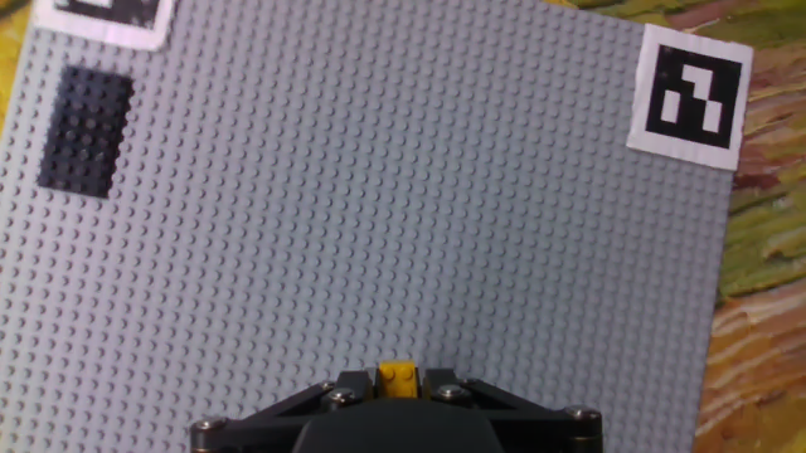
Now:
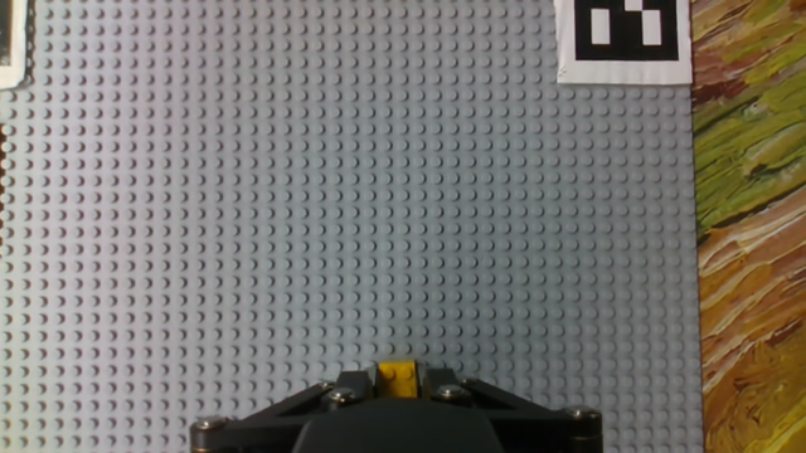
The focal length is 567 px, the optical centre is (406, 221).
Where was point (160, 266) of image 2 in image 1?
[253, 236]
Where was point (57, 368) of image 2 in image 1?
[143, 308]
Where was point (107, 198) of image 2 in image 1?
[218, 166]
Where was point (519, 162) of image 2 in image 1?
[580, 208]
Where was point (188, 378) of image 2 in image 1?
[259, 339]
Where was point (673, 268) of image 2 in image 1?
[691, 325]
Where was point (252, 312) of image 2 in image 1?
[326, 292]
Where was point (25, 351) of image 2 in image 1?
[116, 288]
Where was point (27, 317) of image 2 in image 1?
[123, 258]
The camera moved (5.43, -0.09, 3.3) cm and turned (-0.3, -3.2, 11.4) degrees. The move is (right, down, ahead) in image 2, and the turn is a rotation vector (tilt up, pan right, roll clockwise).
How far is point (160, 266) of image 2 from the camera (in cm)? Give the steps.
In image 1: (253, 236)
Lens distortion: small
Without the rotation = (253, 236) rotated by (0.3, 3.2, -11.4) degrees = (292, 259)
Disparity in x = 292 - 160 = 132 px
Pixels from centre = 292 - 406 = -114 px
Depth = (focal length × move right - pixels from centre × move ahead) / disparity = (567 × 5.43 - (-114) × 3.3) / 132 = (3078.81 - (-376.2)) / 132 = 3455.01 / 132 = 26.2 cm
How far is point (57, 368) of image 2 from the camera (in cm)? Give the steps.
In image 1: (143, 308)
Lens distortion: small
Without the rotation = (143, 308) rotated by (0.3, 3.2, -11.4) degrees = (202, 349)
Disparity in x = 202 - 57 = 145 px
Pixels from centre = 202 - 406 = -204 px
Depth = (focal length × move right - pixels from centre × move ahead) / disparity = (567 × 5.43 - (-204) × 3.3) / 145 = (3078.81 - (-673.2)) / 145 = 3752.01 / 145 = 25.9 cm
